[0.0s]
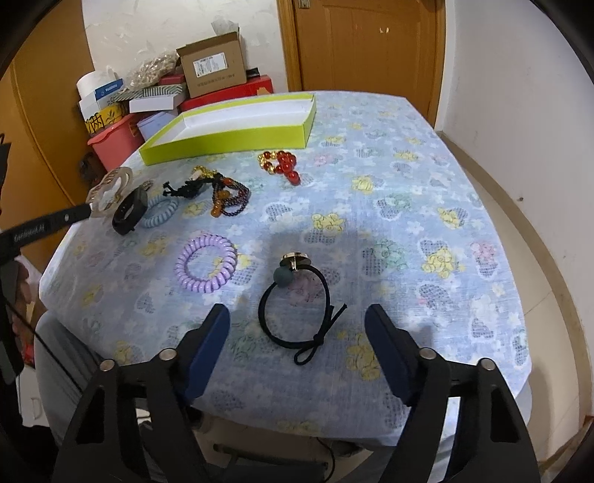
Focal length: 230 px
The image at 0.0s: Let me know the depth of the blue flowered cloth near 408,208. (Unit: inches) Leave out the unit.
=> 7.3
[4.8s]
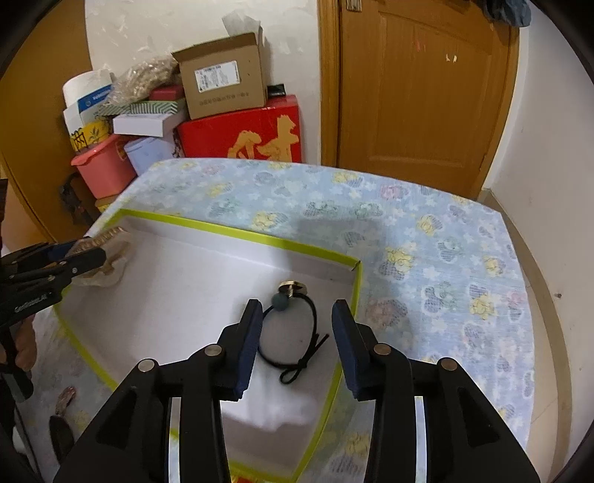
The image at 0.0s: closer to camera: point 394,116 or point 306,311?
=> point 306,311
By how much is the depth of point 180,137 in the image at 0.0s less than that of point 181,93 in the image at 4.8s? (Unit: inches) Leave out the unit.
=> 5.7
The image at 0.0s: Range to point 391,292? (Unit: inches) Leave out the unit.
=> 5.5
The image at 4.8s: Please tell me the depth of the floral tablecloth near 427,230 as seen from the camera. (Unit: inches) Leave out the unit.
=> 8.2
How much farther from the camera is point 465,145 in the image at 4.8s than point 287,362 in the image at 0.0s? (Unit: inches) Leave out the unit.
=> 24.8
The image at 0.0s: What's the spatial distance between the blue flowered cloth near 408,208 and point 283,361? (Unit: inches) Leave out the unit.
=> 6.4
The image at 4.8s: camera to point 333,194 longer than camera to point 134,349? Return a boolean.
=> true
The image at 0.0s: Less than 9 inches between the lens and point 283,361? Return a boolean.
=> true
